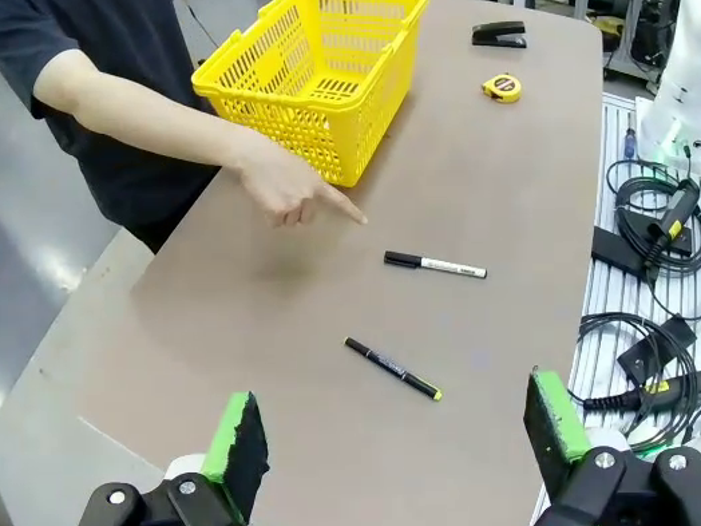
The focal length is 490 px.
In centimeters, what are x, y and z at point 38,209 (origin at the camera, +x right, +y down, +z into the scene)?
(-164.9, -26.7, 218.0)

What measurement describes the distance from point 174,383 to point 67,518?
1.223 m

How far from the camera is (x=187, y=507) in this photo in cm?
8.8

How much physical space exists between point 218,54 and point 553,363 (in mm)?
625

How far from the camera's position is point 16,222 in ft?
7.046

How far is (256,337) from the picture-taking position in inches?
23.75

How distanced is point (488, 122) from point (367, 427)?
0.549m

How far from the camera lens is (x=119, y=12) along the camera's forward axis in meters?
0.627

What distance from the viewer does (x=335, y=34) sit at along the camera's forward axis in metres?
0.832

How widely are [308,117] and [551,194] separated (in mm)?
379

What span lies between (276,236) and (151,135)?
23.6 cm

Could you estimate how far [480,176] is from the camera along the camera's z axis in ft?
2.360

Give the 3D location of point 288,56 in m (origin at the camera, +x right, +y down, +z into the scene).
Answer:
(-0.112, -0.364, 0.801)

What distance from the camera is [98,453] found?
55.21 inches

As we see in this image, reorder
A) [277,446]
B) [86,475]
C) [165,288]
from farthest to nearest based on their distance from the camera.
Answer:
[86,475] > [165,288] > [277,446]

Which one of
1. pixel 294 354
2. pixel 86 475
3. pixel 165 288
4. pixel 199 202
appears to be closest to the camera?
pixel 294 354

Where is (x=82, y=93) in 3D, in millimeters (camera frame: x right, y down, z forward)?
(-333, -206, 510)

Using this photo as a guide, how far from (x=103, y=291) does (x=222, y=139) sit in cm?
154.5

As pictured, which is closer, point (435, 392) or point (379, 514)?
point (379, 514)

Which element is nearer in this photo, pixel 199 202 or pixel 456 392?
pixel 456 392

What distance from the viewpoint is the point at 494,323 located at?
579mm

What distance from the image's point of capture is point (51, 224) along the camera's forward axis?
2100 millimetres

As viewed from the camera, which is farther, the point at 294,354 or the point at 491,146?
the point at 491,146
